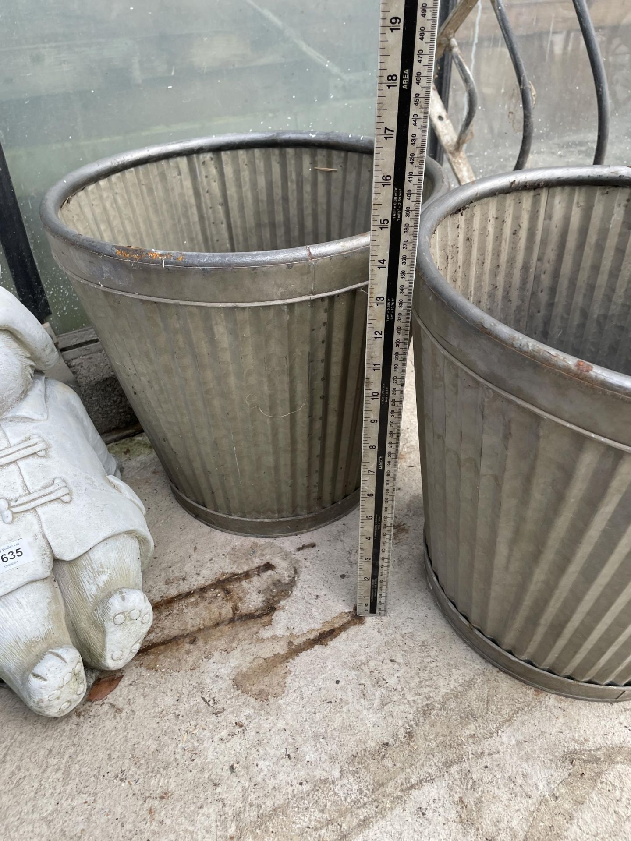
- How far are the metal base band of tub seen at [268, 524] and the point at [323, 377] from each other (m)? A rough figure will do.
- approximately 0.18 metres
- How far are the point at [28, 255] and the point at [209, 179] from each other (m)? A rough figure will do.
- approximately 0.22 metres
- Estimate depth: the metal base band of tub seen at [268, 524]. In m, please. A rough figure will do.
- approximately 0.81 metres
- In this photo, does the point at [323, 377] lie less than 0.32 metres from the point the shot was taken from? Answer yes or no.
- no
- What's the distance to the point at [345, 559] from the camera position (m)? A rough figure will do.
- approximately 0.79 metres
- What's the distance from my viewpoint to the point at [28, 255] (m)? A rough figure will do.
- approximately 0.91 metres
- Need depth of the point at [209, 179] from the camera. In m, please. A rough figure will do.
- approximately 0.86 metres
